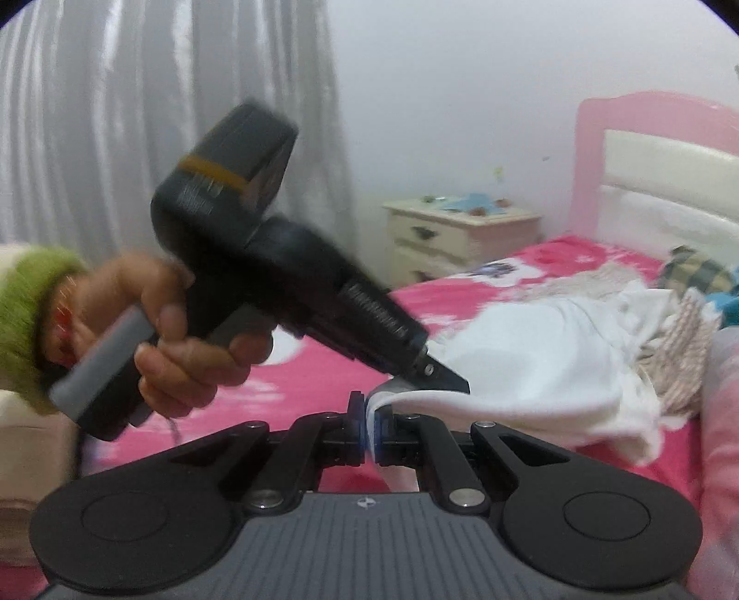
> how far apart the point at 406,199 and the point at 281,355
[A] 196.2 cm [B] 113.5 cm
B
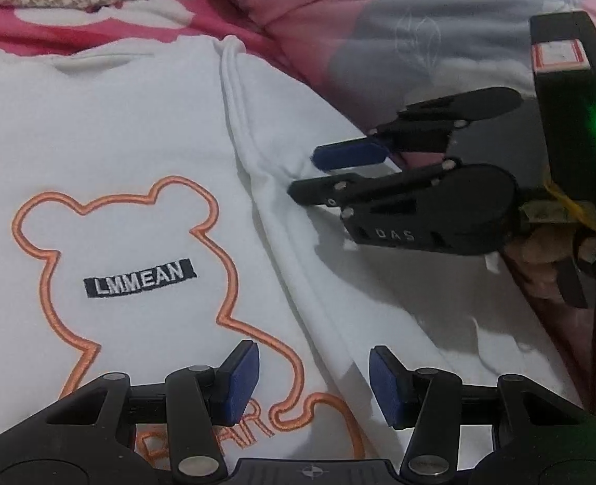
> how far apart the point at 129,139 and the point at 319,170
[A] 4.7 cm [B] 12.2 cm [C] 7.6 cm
B
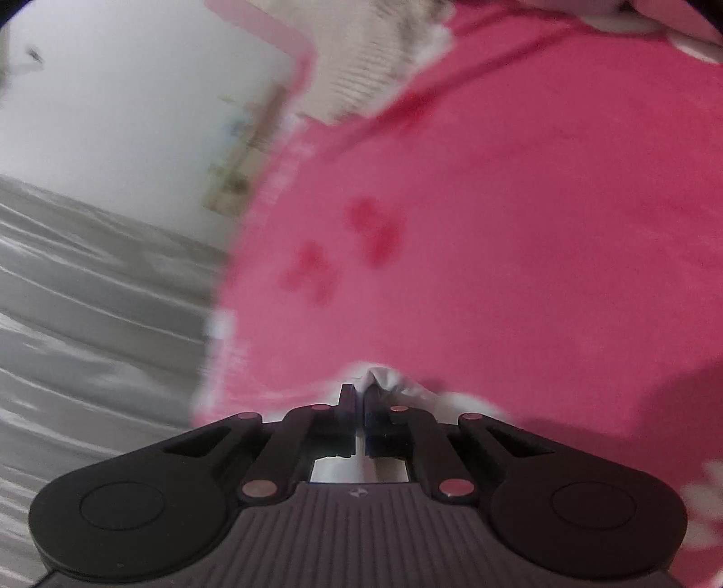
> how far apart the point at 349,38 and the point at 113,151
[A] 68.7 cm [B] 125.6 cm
B
